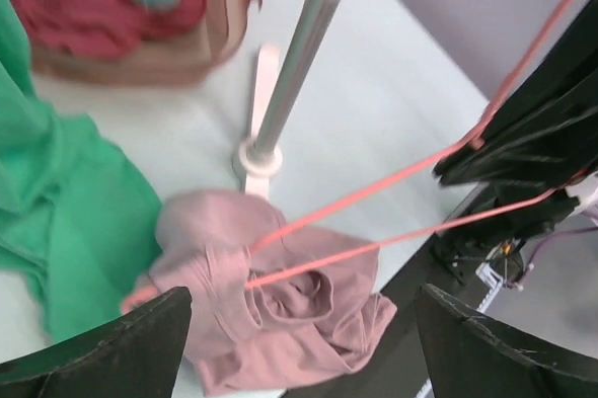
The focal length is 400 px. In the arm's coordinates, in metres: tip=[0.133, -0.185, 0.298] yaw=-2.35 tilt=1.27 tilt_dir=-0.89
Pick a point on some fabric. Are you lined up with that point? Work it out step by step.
Fabric: pixel (70, 212)
Spot straight below the gripper: (220, 349)
Gap right in the image ≈ -0.138 m
Gap up in the image ≈ 0.122 m
Image right, in the arm's axes = (cos(yaw), sin(yaw)) = (cos(-2.35), sin(-2.35)) = (-0.703, -0.711)
Image up, in the arm's axes = (-sin(yaw), cos(yaw)) = (0.711, -0.703)
Move = gap right · image right + gap up · image up = -0.138 · (-0.703, -0.711) + 0.122 · (0.711, -0.703) = (0.184, 0.012) m
Goal = tip + move = (0.133, -0.185) + (0.184, 0.012) = (0.317, -0.173) m
Length of the move = √(0.184² + 0.012²) = 0.184 m
Lined up (within 0.02 m)? 0.184 ≥ 0.02, so no
